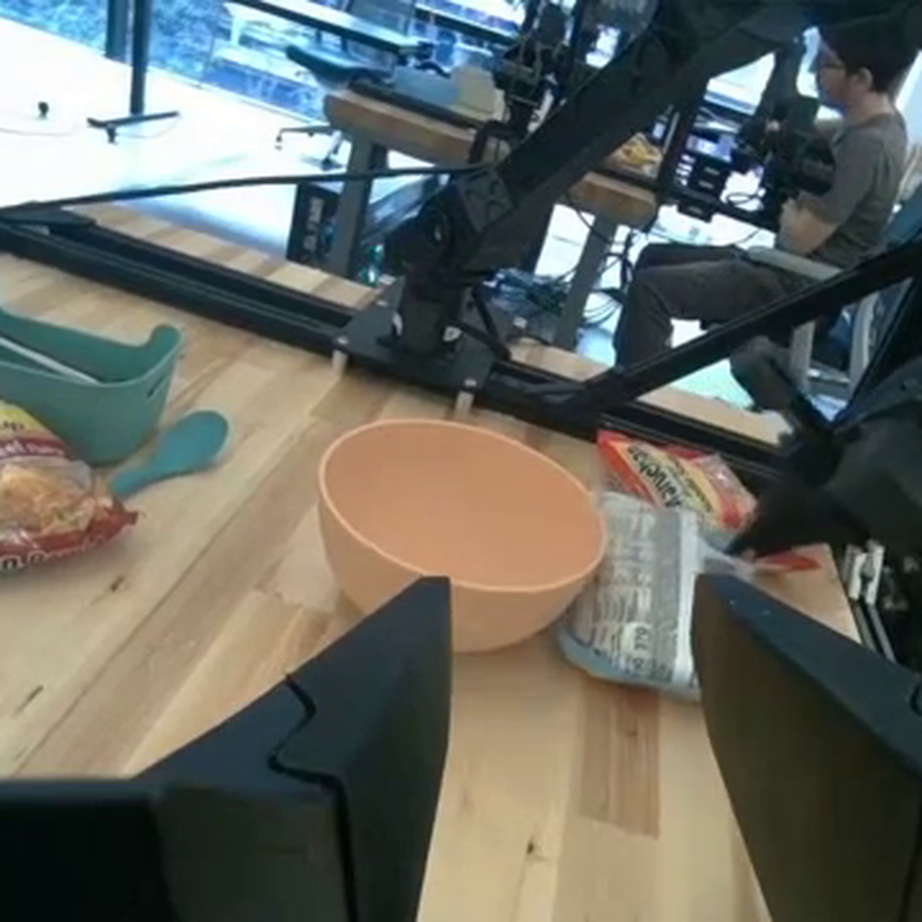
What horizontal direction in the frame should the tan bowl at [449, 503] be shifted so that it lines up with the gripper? right
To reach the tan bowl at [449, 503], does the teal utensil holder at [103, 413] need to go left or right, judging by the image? right
